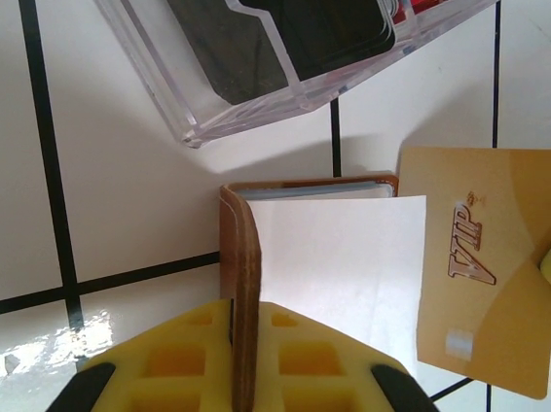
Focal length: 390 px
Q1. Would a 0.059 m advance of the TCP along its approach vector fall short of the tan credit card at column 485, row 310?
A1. No

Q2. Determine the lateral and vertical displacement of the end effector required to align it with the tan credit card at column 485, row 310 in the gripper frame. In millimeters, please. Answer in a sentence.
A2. To line the gripper up with the tan credit card at column 485, row 310 in its own frame, it should move 90 mm right and 34 mm down.

